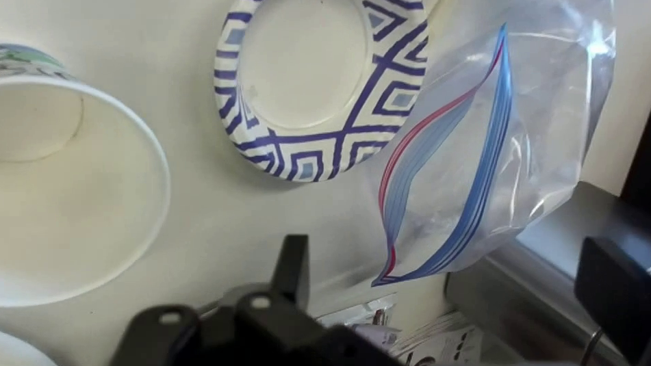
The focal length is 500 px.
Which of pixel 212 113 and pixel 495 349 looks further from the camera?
pixel 495 349

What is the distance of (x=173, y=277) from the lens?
36.2cm

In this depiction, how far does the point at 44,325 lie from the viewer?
327 millimetres

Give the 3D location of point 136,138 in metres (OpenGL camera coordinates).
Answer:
(-0.072, 0.017, -0.197)

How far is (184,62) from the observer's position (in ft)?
0.982

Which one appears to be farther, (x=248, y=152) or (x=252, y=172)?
(x=252, y=172)

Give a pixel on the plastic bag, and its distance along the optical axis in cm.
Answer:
(542, 125), 38.3 cm

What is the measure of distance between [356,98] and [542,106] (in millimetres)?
147

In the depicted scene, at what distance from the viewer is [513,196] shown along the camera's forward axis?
369mm

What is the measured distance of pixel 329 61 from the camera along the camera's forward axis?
349 millimetres

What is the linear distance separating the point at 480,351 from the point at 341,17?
50.1cm

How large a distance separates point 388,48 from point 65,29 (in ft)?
0.646

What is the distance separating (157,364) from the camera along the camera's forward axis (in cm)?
9.3

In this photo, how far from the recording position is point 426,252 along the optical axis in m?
0.381

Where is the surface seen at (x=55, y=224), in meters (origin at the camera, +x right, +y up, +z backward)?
(-0.121, -0.019, -0.231)

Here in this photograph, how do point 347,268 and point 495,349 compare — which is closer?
point 347,268

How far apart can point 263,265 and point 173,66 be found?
17.3 cm

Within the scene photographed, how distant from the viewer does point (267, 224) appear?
385mm
